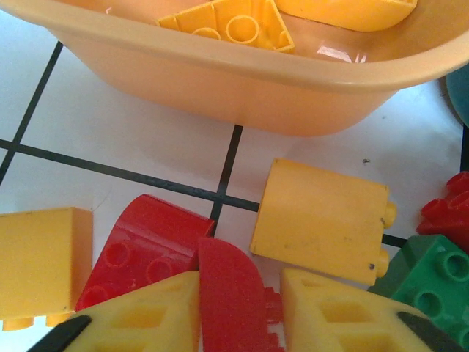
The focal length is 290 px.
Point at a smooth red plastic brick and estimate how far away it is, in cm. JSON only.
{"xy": [233, 312], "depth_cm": 7.7}
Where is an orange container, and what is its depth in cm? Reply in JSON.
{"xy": [198, 86], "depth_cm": 9.4}
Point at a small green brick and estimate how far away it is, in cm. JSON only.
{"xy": [427, 276], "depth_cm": 9.6}
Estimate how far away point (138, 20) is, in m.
0.14
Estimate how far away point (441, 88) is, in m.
0.13
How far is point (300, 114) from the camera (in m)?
0.10
